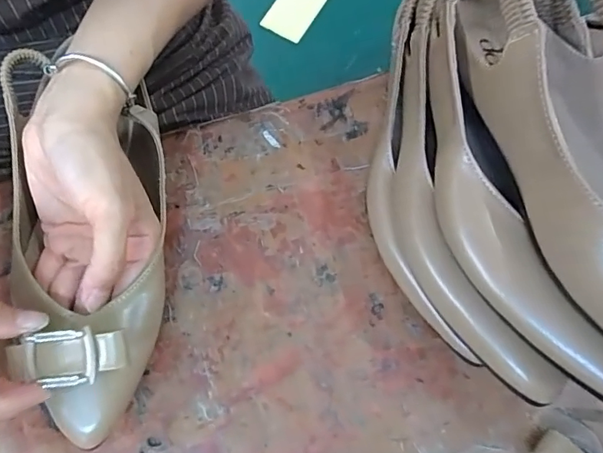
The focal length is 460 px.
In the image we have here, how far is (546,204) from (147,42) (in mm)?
221

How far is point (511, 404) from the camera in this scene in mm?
293

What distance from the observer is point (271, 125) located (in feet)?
1.083

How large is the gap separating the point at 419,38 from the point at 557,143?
10.4 cm

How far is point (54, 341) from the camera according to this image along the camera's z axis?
0.210 m

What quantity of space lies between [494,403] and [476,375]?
1.9 cm

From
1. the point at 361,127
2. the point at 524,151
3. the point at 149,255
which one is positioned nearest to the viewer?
the point at 524,151

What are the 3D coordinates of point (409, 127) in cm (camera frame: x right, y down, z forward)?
(6.0, -5.7, 28.4)

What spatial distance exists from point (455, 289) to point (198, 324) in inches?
5.77

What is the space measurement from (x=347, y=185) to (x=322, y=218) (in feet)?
0.098

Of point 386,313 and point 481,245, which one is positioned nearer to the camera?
point 481,245

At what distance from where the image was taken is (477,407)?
291 millimetres

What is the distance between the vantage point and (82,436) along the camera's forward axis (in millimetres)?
228

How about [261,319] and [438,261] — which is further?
[261,319]

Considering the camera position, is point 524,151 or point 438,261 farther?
point 438,261

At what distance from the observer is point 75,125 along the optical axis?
219 mm

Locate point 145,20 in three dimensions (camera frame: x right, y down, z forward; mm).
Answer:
(-92, -120, 264)

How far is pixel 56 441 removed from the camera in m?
0.248

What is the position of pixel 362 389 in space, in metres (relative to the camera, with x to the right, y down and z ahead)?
(0.034, 0.097, 0.283)

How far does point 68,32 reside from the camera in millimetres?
318

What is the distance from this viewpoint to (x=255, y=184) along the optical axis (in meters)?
0.316

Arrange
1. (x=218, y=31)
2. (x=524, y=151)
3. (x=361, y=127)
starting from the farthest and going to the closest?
(x=218, y=31)
(x=361, y=127)
(x=524, y=151)

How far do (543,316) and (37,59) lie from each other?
12.06 inches
